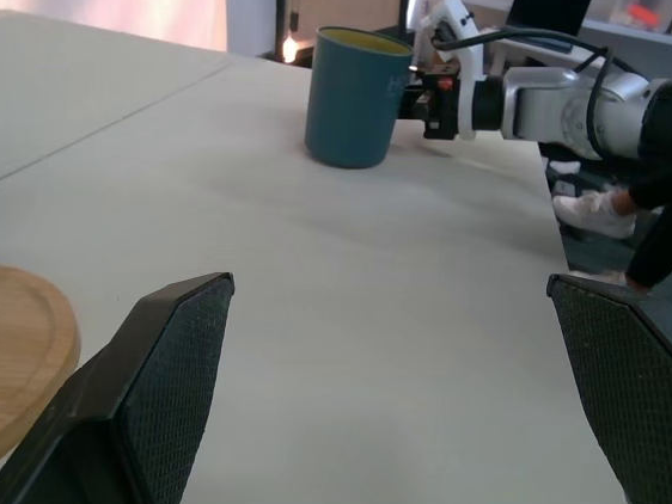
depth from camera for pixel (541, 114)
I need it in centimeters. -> 39.4cm
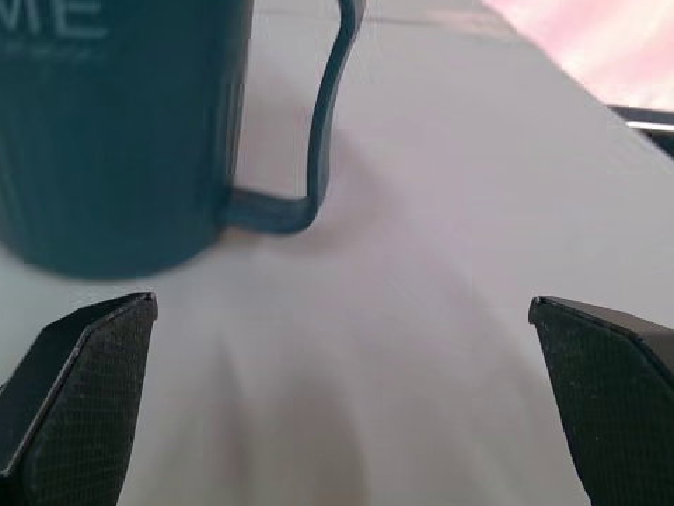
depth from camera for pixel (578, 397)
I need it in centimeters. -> 8.9cm
